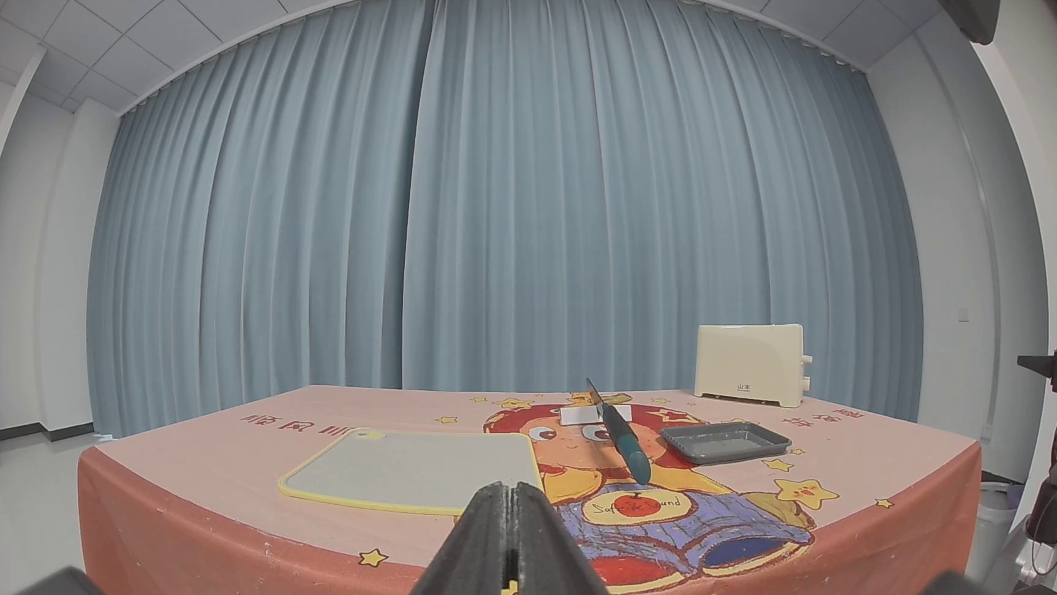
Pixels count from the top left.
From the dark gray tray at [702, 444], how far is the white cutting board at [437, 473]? Approx. 0.329 m
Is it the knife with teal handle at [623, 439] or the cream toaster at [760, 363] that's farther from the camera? The cream toaster
